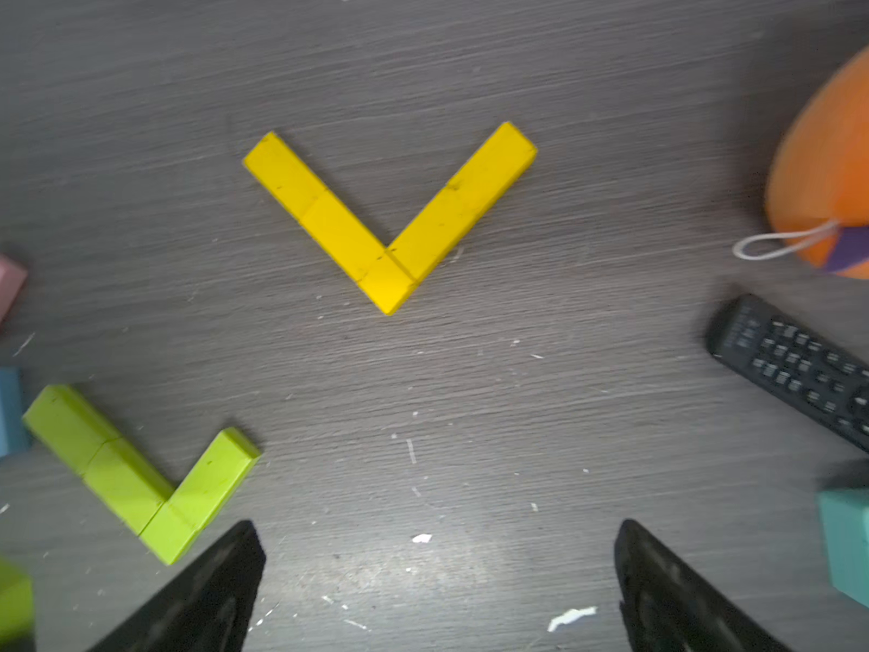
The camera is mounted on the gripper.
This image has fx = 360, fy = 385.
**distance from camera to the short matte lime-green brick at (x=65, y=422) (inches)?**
10.4

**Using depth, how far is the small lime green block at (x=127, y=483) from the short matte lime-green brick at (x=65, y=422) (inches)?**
2.5

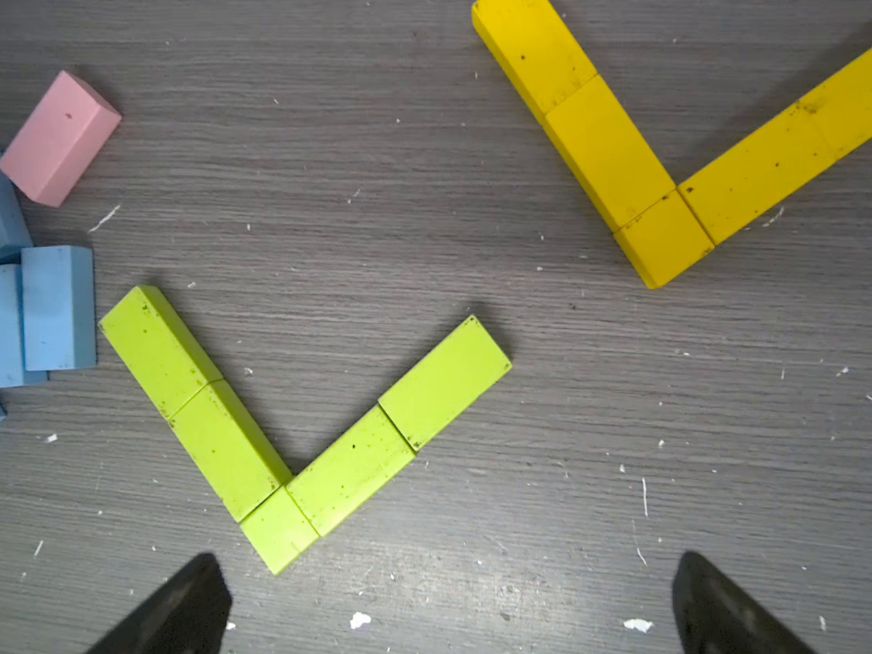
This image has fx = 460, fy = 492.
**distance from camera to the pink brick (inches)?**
9.5

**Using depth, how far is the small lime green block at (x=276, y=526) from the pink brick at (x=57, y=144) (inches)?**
8.5

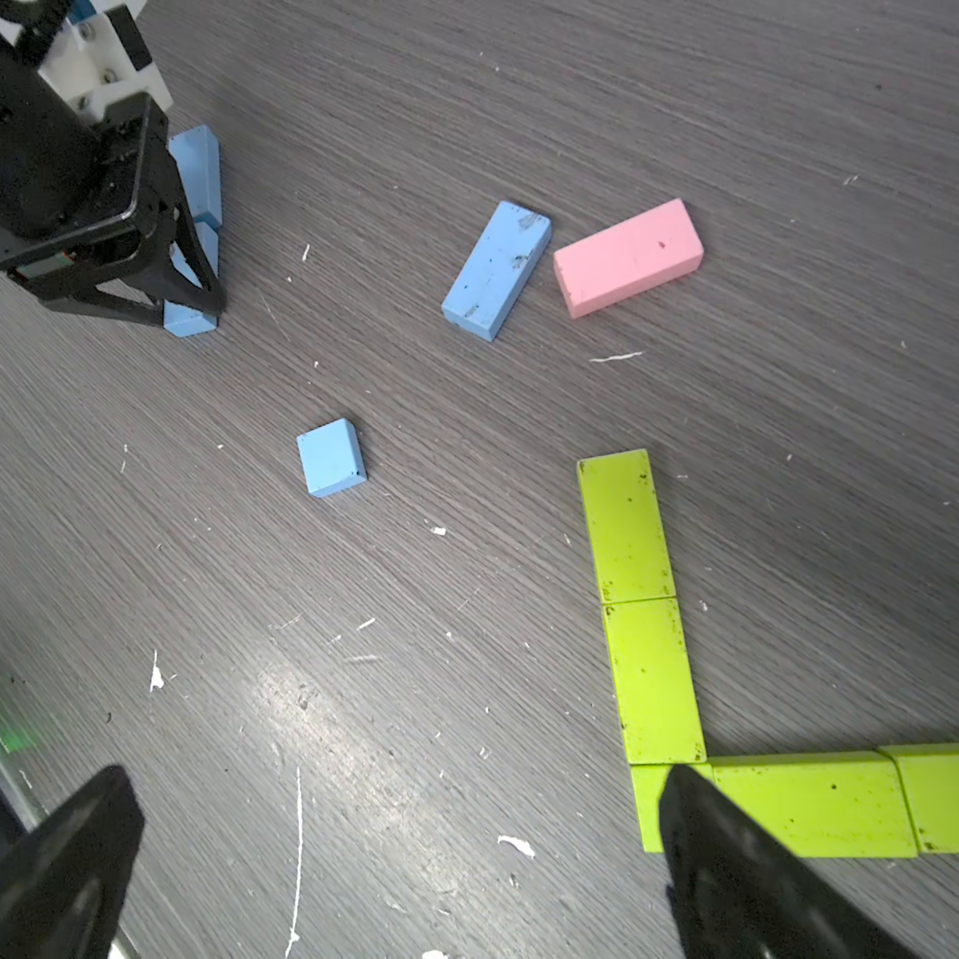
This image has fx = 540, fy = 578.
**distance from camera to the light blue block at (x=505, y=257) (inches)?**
10.5

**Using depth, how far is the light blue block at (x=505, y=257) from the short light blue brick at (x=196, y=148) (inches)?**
8.8

